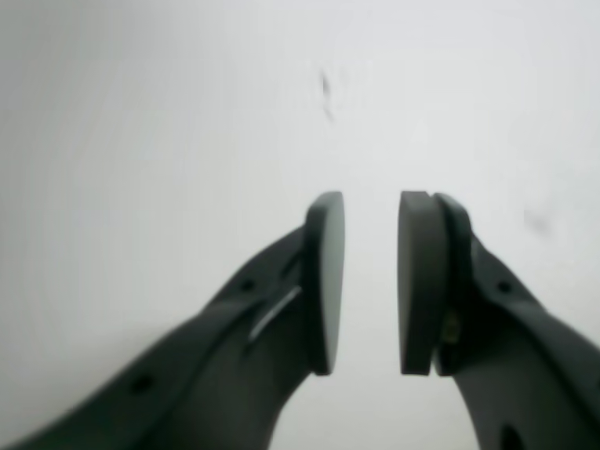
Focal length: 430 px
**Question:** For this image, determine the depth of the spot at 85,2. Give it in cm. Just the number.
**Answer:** 27.8

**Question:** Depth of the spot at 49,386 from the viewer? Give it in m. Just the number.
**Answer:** 0.210

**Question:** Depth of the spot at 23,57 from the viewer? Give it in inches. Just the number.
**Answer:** 10.8

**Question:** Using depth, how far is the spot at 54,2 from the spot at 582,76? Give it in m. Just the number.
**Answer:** 0.296

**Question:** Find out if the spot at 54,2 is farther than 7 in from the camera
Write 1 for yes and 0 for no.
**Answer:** 1

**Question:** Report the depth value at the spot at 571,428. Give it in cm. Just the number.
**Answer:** 5.3

